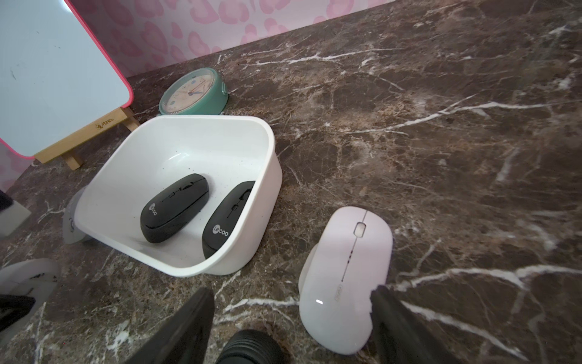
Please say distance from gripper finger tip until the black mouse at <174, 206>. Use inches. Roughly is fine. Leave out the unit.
8
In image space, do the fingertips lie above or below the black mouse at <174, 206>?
below
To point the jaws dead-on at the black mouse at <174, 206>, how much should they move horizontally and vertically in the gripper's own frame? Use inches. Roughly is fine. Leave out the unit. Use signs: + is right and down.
-6, 2
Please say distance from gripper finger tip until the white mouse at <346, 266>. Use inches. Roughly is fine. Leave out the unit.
3
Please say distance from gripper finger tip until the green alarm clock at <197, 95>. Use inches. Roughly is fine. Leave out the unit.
15
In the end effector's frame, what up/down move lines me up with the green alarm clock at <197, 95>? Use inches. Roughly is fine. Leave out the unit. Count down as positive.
-2
